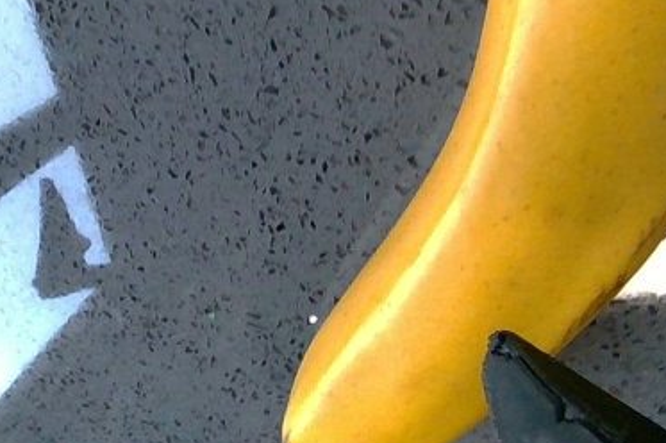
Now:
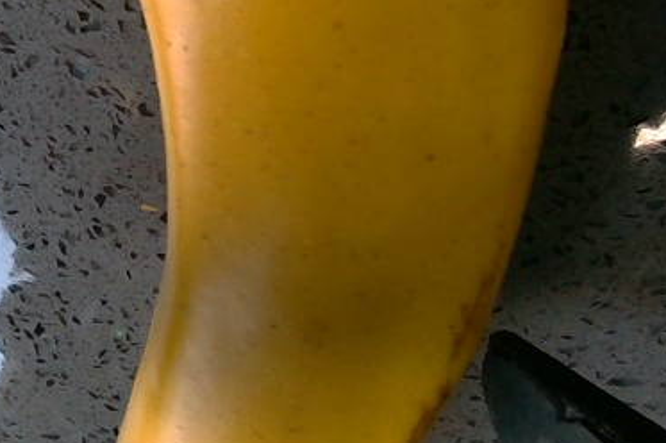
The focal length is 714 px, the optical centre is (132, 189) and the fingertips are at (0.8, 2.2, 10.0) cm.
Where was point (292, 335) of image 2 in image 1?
[536, 216]
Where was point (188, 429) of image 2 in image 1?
[433, 273]
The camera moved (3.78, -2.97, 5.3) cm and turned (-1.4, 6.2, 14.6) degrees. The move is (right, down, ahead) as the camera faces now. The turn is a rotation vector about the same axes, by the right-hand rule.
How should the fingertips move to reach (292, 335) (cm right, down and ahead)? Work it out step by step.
Same point in image 1: (536, 216)
Lens distortion: small
Without the rotation = (536, 216) rotated by (1.4, -6.2, -14.6) degrees = (433, 110)
Parallax in y = 110 - 335 = -225 px
Pixels from centre = 110 - 189 = -79 px
Depth = (focal length * move down - pixels from centre * move ahead) / parallax = (714 * (-2.97) - (-79) * 5.3) / (-225) = (-2120.58 - (-418.7)) / (-225) = -1701.88 / (-225) = 7.6 cm
Right of the camera = (x - centre x) * depth / focal length = (292 - 132) * 7.6 / 714 = 1.7 cm
Down from the camera = (y - centre y) * depth / focal length = (335 - 189) * 7.6 / 714 = 1.6 cm
Offset = (right, down, depth) - fingertips = (1.7, 1.6, 7.6) - (0.8, 2.2, 10.0) = (0.9, -0.6, -2.4) cm
Would closing now pinch that exact spot? no
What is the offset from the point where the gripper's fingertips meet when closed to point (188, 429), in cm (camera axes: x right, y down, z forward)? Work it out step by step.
Same point in image 1: (433, 273)
Lens distortion: small
Without the rotation = (433, 273) rotated by (1.4, -6.2, -14.6) degrees = (355, 187)
Parallax in y = 187 - 429 = -242 px
Pixels from centre = 187 - 189 = -2 px
Depth = (focal length * move down - pixels from centre * move ahead) / parallax = (714 * (-2.97) - (-2) * 5.3) / (-242) = (-2120.58 - (-10.6)) / (-242) = -2109.98 / (-242) = 8.7 cm
Right of the camera = (x - centre x) * depth / focal length = (188 - 132) * 8.7 / 714 = 0.7 cm
Down from the camera = (y - centre y) * depth / focal length = (429 - 189) * 8.7 / 714 = 2.9 cm
Offset = (right, down, depth) - fingertips = (0.7, 2.9, 8.7) - (0.8, 2.2, 10.0) = (-0.1, 0.7, -1.3) cm
Would closing now pinch that exact spot? yes
